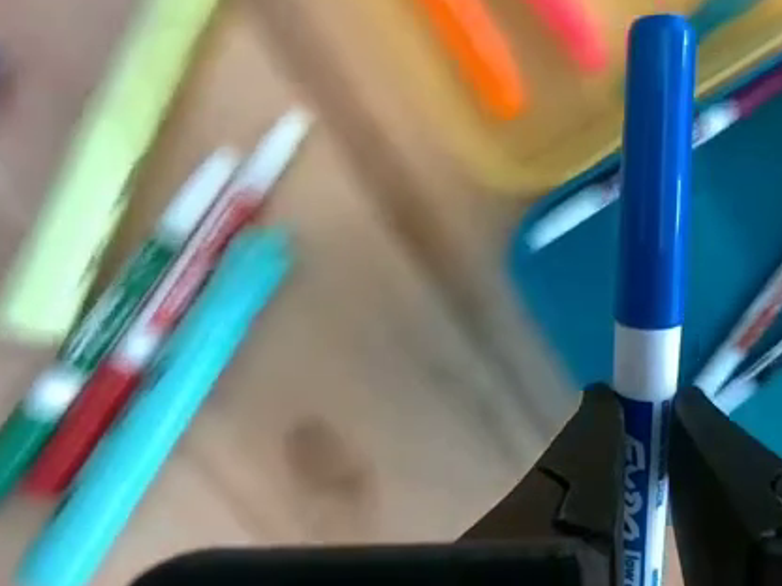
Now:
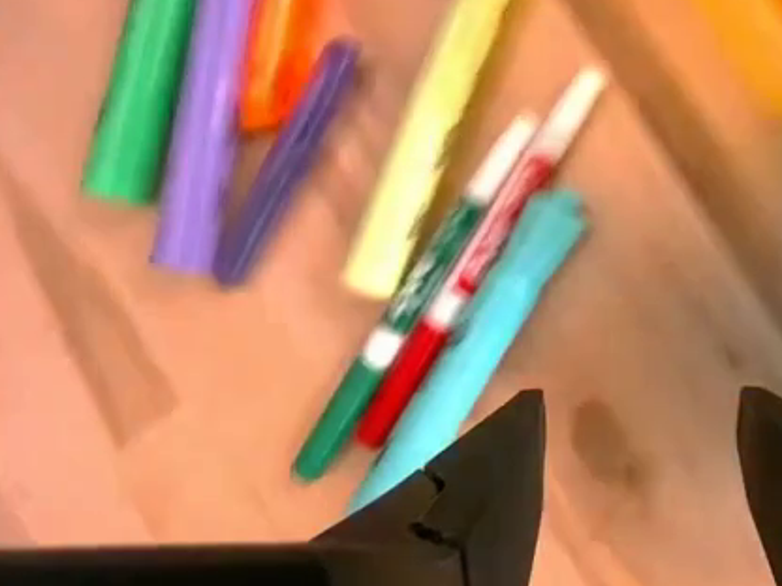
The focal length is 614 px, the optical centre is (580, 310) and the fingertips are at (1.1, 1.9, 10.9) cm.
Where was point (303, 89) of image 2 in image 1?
out of view
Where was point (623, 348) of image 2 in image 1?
[337, 374]
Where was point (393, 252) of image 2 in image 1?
[66, 294]
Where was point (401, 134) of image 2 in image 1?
[72, 166]
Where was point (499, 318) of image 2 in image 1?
[203, 354]
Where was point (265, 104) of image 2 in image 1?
out of view
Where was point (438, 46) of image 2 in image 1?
[114, 69]
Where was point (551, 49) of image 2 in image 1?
[251, 85]
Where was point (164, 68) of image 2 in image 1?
out of view
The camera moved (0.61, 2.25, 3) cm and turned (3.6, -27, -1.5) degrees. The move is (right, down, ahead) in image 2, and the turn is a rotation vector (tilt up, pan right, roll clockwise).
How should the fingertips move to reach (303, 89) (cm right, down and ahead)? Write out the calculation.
Same point in image 1: out of view, so can't triangulate
Depth by eye ≈ 19.1 cm
Right of the camera ≈ -8.7 cm
Down from the camera ≈ -7.0 cm
Offset = (right, down, depth) - fingertips = (-8.7, -7.0, 19.1) - (1.1, 1.9, 10.9) = (-9.8, -8.9, 8.2) cm
Between the fingers? no
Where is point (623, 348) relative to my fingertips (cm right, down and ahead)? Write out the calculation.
Same point in image 1: (337, 374)
Lens distortion: small
With the camera's turn undone = (337, 374) rotated by (-3.6, 27, 1.5) degrees = (636, 406)
Disparity in y = 406 - 348 = 58 px
Pixels from centre = 406 - 310 = 96 px
Depth = (focal length × move down - pixels from centre × move ahead) / disparity = (614 × 2.25 - 96 × 3) / 58 = (1381.5 - 288) / 58 = 1093.5 / 58 = 18.9 cm
Right of the camera = (x - centre x) × depth / focal length = (623 - 580) × 18.9 / 614 = 1.3 cm
Down from the camera = (y - centre y) × depth / focal length = (348 - 310) × 18.9 / 614 = 1.2 cm
Offset = (right, down, depth) - fingertips = (1.3, 1.2, 18.9) - (1.1, 1.9, 10.9) = (0.2, -0.7, 8.0) cm
Between the fingers? no
